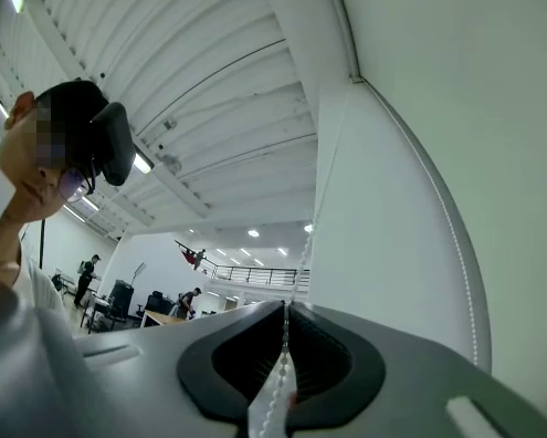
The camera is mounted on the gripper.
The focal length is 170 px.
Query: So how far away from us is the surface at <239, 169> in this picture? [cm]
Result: It's 171.6 cm away.
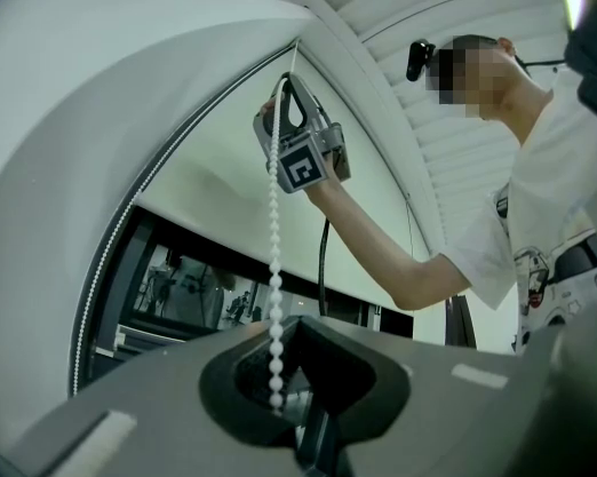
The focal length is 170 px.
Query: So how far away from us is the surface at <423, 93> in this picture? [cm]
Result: It's 93.0 cm away.
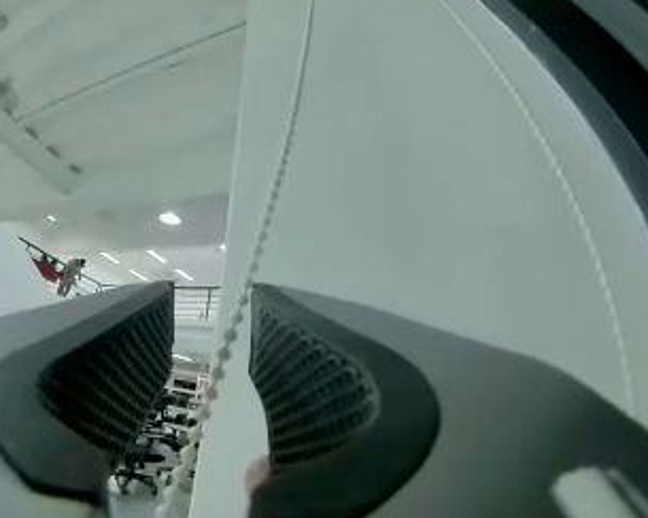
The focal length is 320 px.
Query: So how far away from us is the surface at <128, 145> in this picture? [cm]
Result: It's 163.2 cm away.
